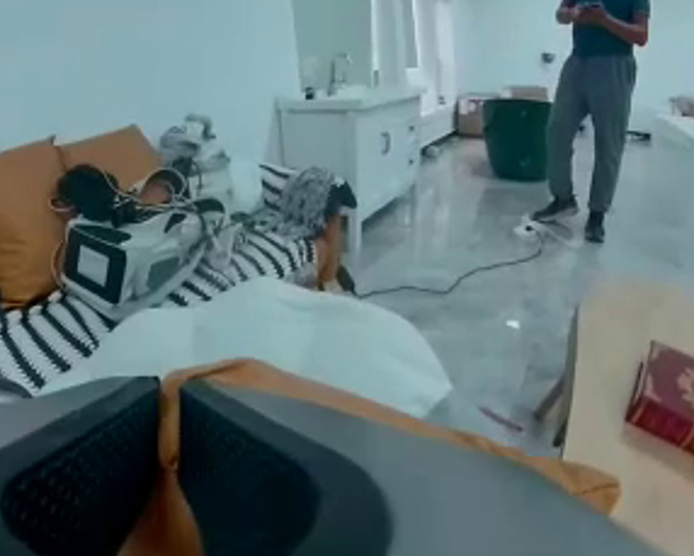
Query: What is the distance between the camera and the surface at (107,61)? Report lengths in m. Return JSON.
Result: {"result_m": 0.98}
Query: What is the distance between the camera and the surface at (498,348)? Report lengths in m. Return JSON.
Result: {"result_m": 1.47}
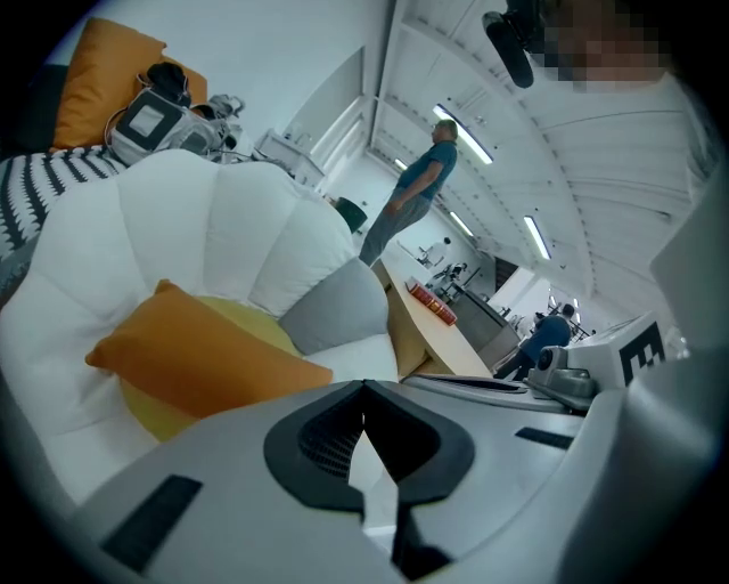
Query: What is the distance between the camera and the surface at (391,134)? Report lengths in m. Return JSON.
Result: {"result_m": 3.56}
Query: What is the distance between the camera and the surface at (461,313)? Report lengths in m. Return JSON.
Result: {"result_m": 1.95}
